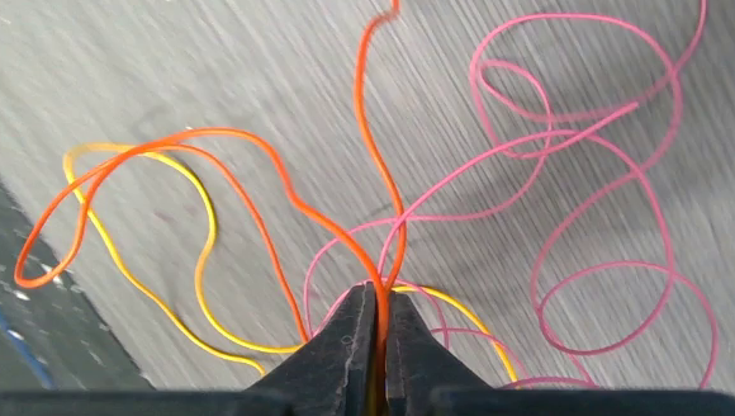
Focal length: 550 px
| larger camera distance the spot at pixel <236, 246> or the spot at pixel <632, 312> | spot at pixel <236, 246> |
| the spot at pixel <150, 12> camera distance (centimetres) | 20.7 |
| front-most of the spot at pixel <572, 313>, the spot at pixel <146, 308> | spot at pixel <572, 313> |
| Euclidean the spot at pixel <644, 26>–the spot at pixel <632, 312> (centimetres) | 9.4 |
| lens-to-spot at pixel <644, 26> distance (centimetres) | 15.8 |
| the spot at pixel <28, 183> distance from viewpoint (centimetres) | 25.5 |
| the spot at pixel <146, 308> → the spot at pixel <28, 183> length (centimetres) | 7.7 |
